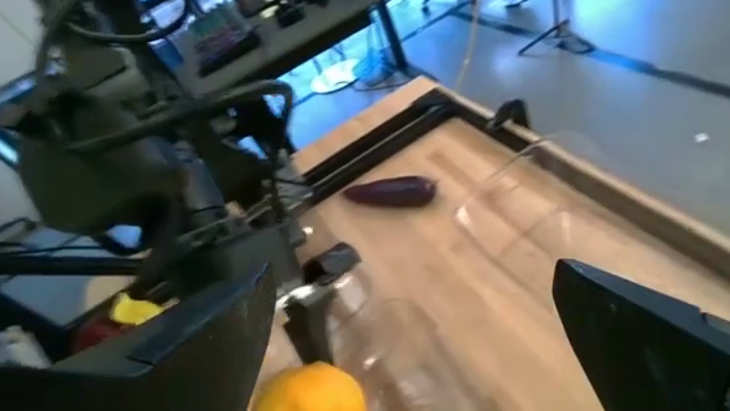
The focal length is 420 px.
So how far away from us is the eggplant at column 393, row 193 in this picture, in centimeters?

63.1 cm.

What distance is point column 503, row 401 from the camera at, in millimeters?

Depth: 396 mm.

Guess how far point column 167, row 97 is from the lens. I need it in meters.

About 0.289 m from the camera.

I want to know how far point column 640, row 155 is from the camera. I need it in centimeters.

The camera is 159.6 cm from point column 640, row 155.

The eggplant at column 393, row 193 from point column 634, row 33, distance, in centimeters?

About 220.5 cm, straight-line.

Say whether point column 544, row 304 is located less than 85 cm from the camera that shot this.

yes

